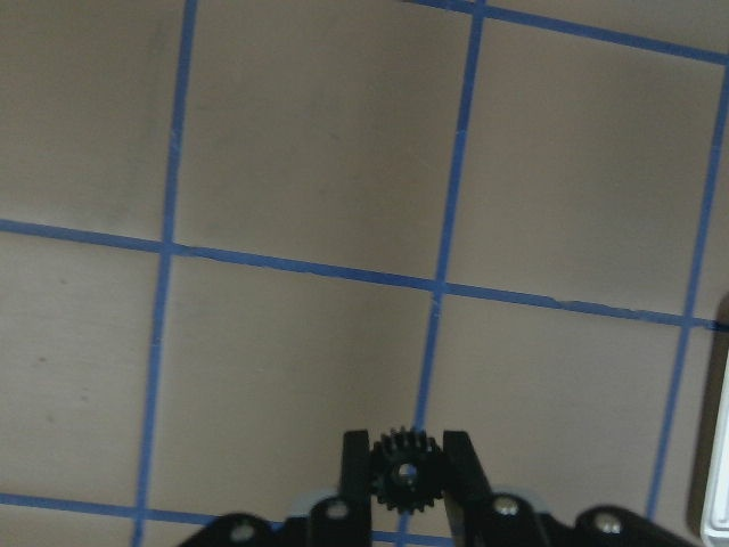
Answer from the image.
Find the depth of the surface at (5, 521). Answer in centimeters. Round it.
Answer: 47 cm
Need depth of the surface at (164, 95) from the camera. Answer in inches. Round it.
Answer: 17 in
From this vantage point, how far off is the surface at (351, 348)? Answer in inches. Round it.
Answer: 19 in
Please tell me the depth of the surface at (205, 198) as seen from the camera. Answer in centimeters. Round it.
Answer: 45 cm
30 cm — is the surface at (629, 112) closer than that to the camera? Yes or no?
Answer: no
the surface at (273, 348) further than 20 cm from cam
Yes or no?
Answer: yes
